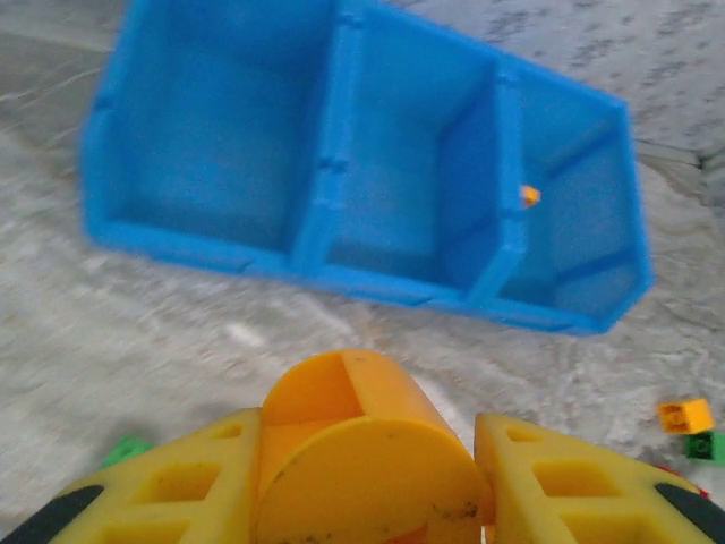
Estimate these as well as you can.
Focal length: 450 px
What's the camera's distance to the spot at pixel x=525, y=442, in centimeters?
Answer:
The spot at pixel x=525, y=442 sits about 7.5 cm away.
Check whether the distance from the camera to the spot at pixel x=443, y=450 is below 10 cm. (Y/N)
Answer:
Y.
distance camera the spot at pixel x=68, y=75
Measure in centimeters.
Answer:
The spot at pixel x=68, y=75 sits about 37.9 cm away.
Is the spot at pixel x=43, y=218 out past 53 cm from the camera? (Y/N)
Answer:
N.
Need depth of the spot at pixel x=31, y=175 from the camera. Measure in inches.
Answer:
13.6 in, roughly.
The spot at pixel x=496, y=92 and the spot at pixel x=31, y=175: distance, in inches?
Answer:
I get 15.5 in.
